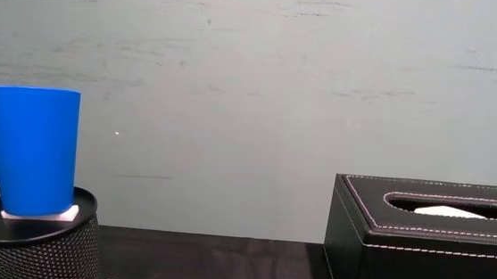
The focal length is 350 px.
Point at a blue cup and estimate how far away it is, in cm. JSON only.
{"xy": [29, 122], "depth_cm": 20.9}
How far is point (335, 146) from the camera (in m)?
0.668
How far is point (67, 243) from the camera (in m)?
0.226
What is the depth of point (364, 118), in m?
0.643
